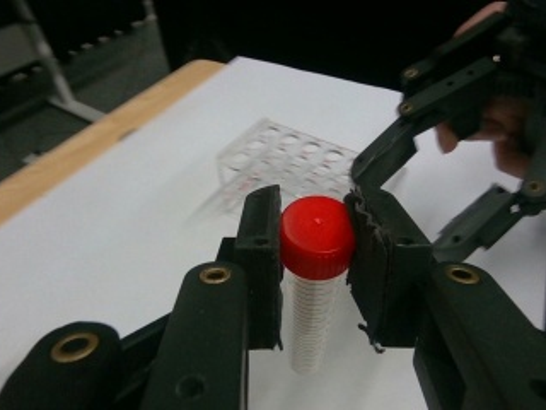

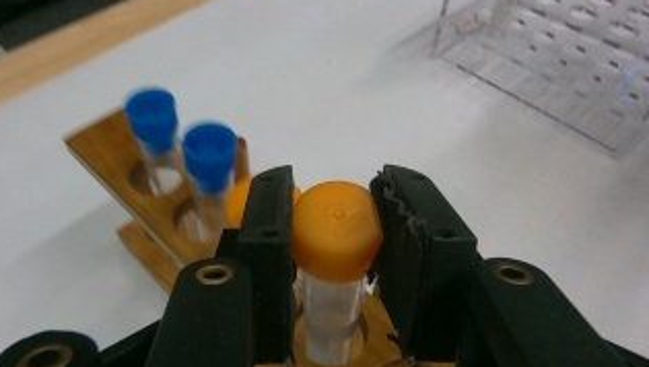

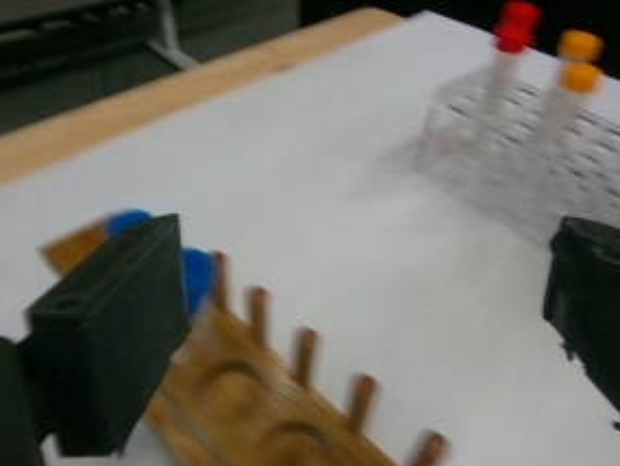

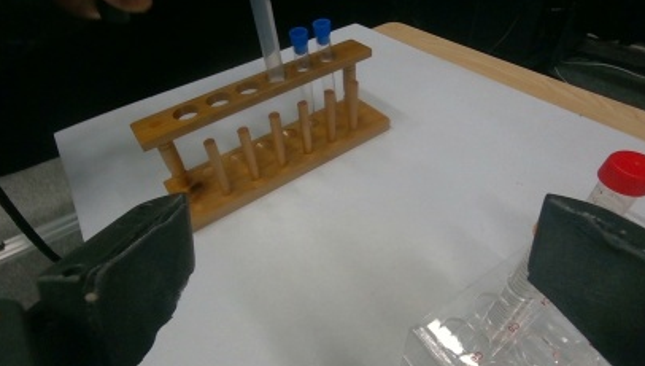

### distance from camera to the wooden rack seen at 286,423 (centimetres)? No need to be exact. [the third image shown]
20 centimeters

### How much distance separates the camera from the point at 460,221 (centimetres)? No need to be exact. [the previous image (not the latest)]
35 centimeters

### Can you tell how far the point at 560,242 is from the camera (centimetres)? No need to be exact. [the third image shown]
9 centimeters

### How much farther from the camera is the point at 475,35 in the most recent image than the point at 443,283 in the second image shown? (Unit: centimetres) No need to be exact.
137 centimeters

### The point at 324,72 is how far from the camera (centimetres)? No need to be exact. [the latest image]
34 centimeters

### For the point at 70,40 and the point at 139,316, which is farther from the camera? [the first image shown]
the point at 70,40

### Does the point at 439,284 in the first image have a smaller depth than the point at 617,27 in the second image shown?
yes

